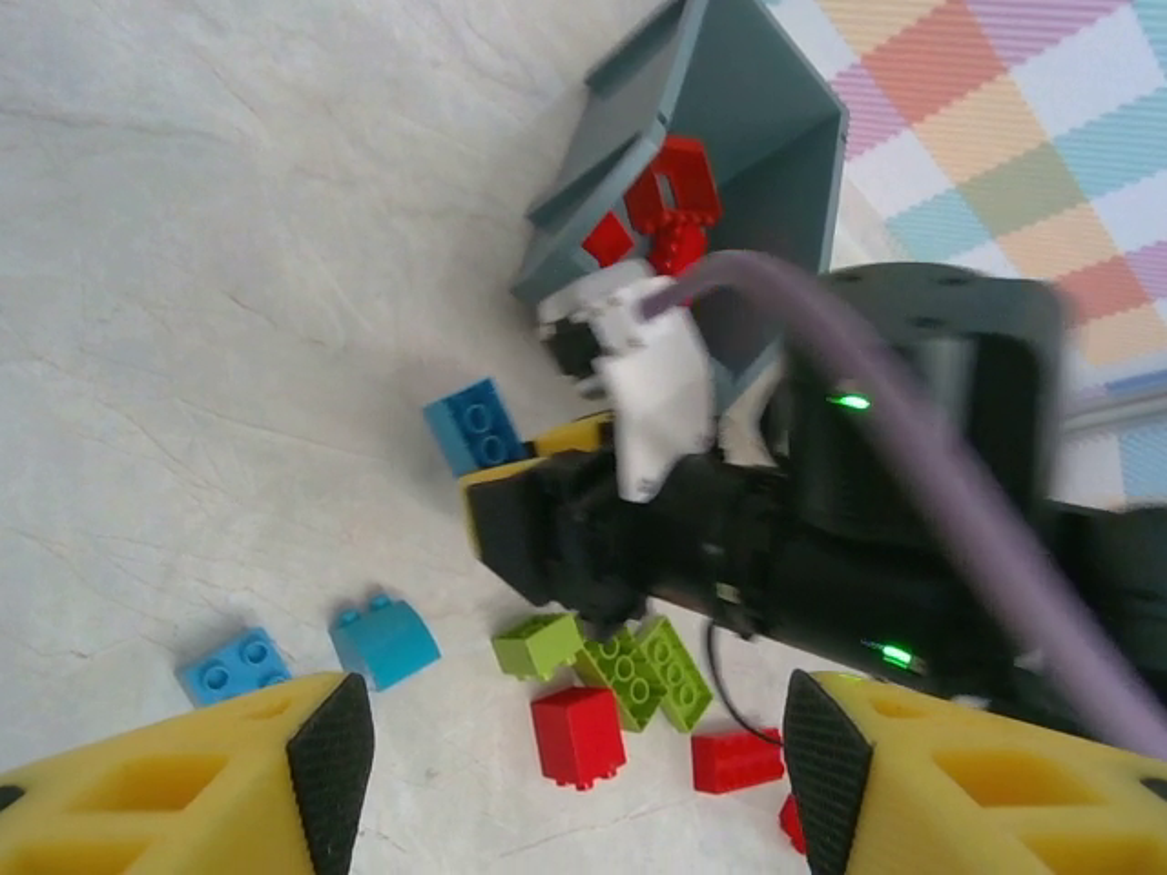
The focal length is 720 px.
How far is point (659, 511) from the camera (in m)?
0.250
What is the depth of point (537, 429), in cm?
41.4
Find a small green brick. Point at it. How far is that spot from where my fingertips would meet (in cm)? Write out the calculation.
Where the fingertips would meet: at (578, 710), depth ≈ 9.3 cm
Small green brick: at (544, 642), depth ≈ 34.9 cm
Ahead = object depth - fingertip depth = 34.9 - 9.3 = 25.6 cm
Right of the fingertips ≈ -1.5 cm
Down from the fingertips ≈ 6.4 cm
Distance = √(ahead² + right² + down²) = √(25.6² + (-1.5)² + 6.4²) = 26.4 cm
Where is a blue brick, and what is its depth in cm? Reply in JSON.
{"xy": [248, 664], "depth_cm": 27.4}
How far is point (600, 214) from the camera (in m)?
0.364
